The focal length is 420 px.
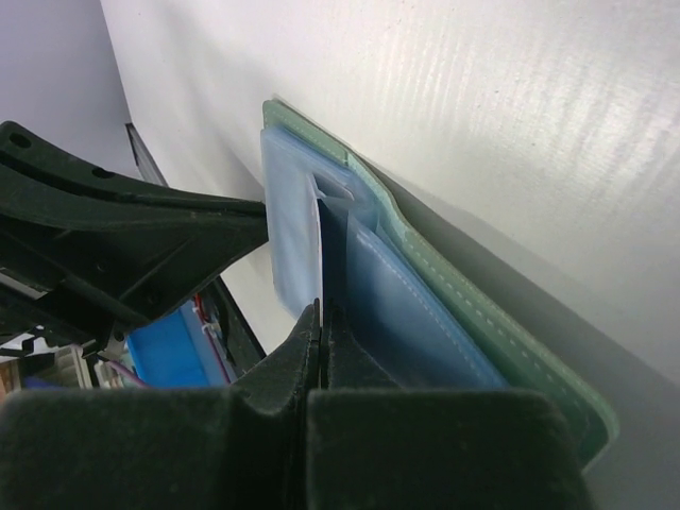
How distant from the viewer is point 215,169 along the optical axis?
279 mm

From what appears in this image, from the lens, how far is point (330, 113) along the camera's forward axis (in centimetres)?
13.6

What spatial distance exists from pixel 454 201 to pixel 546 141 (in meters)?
0.028

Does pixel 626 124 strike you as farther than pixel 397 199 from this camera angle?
No

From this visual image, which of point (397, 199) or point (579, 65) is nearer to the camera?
point (579, 65)

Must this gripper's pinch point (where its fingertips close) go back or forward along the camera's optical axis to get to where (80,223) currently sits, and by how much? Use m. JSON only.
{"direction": "forward", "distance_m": 0.021}

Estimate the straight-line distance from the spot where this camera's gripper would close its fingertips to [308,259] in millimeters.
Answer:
34

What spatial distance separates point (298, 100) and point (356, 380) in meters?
0.109

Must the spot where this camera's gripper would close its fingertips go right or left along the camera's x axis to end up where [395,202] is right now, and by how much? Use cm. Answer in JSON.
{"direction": "right", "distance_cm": 2.1}

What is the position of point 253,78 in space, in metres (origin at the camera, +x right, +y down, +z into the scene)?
(-0.039, -0.077, 0.179)

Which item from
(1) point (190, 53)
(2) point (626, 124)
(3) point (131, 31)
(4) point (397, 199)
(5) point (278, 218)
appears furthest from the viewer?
(3) point (131, 31)

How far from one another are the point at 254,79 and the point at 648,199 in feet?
0.515

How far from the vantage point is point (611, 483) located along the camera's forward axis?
0.088 m

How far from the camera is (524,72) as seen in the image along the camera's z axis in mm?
76

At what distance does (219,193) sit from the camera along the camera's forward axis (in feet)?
0.946

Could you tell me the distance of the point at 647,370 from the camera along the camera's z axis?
74mm

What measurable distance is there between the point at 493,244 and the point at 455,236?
0.47 inches

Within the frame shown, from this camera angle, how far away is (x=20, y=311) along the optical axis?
0.599ft

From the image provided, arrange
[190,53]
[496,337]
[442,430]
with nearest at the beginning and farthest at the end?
[442,430] → [496,337] → [190,53]

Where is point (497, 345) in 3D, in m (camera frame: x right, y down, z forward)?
(0.035, 0.020, 0.093)

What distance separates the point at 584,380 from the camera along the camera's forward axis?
86 mm

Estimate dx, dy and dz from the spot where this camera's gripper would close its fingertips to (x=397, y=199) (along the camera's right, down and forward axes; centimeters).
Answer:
(2.2, -3.6, -2.9)

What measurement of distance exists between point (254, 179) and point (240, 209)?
27 millimetres

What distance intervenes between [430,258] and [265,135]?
0.311 ft

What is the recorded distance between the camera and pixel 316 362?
0.315 feet

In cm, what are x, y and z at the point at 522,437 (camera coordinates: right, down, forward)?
(1.4, 1.4, 3.1)

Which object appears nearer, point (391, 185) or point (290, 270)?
point (391, 185)
